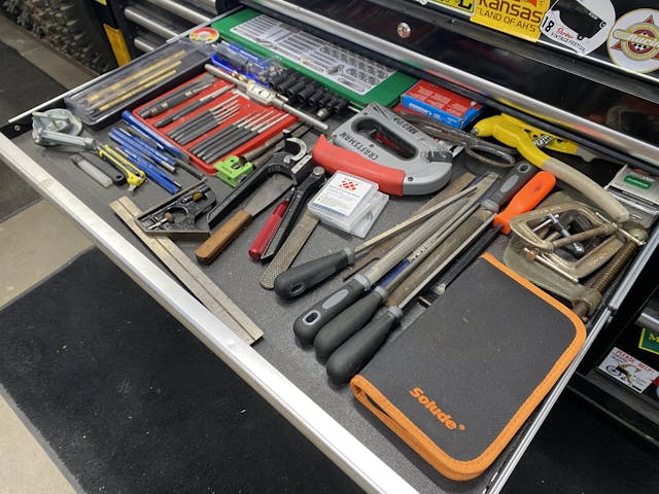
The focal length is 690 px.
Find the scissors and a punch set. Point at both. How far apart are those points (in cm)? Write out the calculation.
Scissors: at (464, 141), depth ≈ 97.6 cm
Punch set: at (213, 120), depth ≈ 103.6 cm
Offset across the image ≈ 37.0 cm
Depth offset = 103.6 - 97.6 = 6.0 cm
Distance = sqrt(offset across the image^2 + depth offset^2) = sqrt(37.0^2 + 6.0^2) = 37.5 cm
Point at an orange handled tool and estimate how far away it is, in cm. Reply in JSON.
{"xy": [525, 200], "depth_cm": 88.7}
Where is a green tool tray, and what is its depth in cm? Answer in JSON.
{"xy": [359, 99], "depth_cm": 103.9}
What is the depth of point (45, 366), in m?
1.415
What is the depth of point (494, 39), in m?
0.934
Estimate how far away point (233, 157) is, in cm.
97.5
